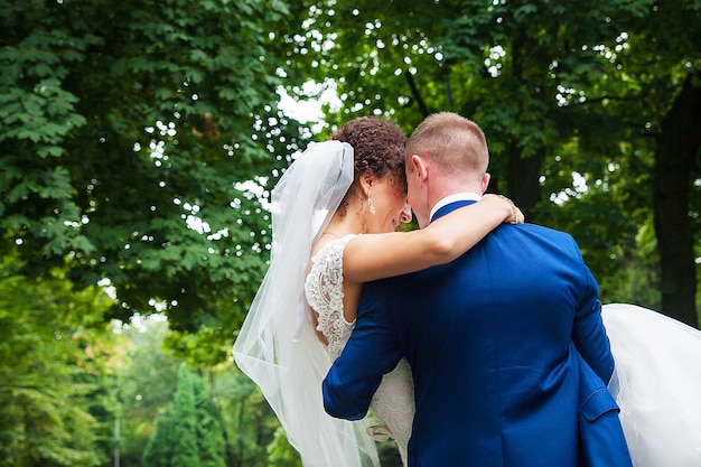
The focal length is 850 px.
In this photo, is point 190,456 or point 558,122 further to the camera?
point 190,456

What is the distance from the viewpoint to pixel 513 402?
2436 millimetres

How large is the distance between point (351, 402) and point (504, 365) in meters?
0.53

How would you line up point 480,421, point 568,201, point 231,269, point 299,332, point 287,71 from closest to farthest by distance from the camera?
point 480,421 < point 299,332 < point 231,269 < point 287,71 < point 568,201

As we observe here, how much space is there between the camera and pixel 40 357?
17.3 metres

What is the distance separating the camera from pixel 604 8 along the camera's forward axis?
9.35 meters

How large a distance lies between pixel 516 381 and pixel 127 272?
7726 millimetres

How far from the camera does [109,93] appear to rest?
9797 millimetres

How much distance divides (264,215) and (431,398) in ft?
25.7

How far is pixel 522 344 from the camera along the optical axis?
2.44 m

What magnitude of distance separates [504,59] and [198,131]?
225 inches

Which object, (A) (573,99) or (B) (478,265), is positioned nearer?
(B) (478,265)

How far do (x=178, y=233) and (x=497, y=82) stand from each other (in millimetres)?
4757

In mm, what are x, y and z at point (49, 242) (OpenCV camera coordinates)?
(-2921, 87, 8219)

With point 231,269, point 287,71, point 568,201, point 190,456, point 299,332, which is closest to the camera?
point 299,332

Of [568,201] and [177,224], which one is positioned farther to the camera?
[568,201]

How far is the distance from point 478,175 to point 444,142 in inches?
6.3

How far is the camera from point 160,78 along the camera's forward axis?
9617mm

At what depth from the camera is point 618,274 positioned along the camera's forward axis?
13.4m

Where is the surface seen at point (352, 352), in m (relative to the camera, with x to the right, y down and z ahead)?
(0.01, 0.37, 2.60)

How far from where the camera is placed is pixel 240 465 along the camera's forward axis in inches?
1864

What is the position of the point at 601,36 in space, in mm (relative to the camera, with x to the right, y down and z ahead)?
(2914, -2284, 9805)

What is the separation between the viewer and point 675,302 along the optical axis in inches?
469
